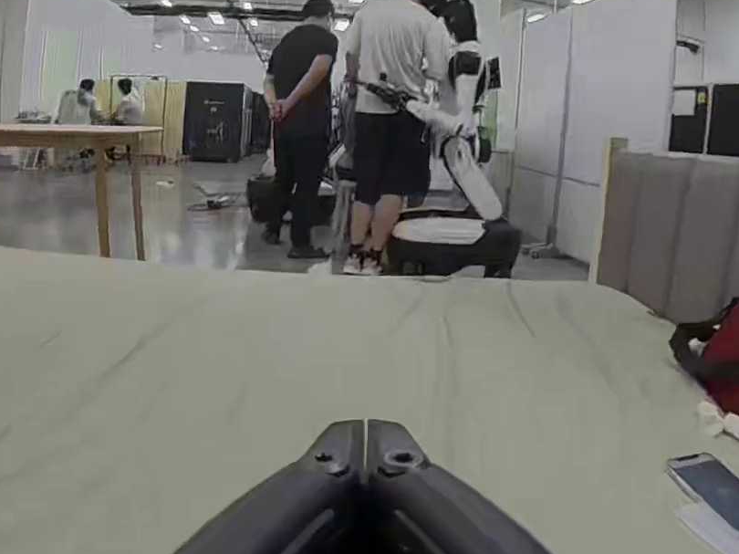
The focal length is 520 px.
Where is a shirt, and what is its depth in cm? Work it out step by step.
Pixel: (401, 47)
Edge pixels: (344, 33), (448, 53)
Span in the image = sqrt((448 - 344)**2 + (53 - 33)**2) = 106 px
True span ~ 56.3 cm
Depth = focal length * true span / span in the image = 520 * 56.3 / 106 = 276.2 cm
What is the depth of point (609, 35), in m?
2.898
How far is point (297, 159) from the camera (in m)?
3.007
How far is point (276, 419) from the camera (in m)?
0.564
